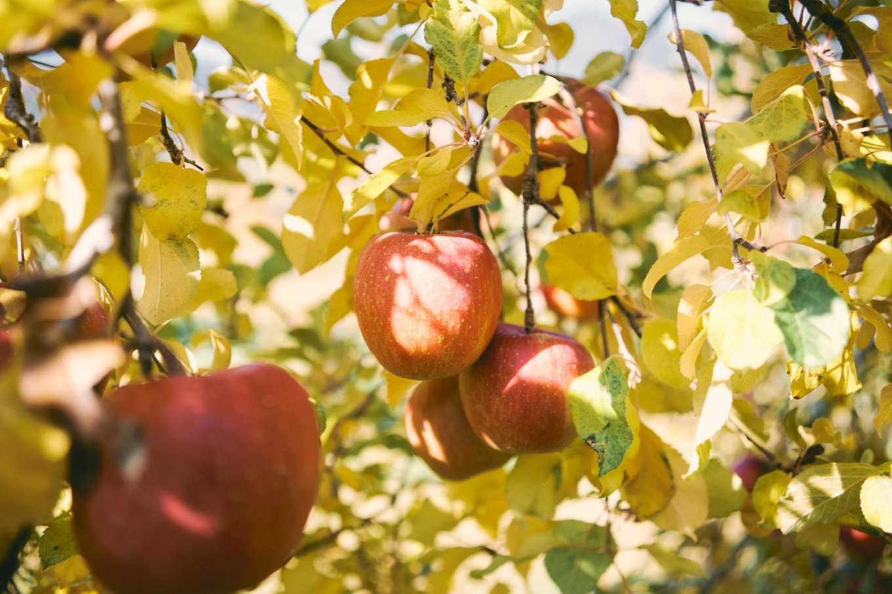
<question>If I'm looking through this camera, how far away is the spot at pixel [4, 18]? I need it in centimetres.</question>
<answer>24.4</answer>
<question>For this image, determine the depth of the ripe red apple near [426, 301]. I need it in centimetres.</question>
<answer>40.7</answer>
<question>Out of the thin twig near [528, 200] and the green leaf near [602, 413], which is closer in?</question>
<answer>green leaf</answer>
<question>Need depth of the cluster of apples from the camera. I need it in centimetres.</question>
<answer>42.4</answer>
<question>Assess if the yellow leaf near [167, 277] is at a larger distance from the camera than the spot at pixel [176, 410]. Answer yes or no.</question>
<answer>yes</answer>
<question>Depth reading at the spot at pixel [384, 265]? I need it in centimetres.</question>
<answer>41.7</answer>
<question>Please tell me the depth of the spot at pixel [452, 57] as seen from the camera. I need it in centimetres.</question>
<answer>39.6</answer>
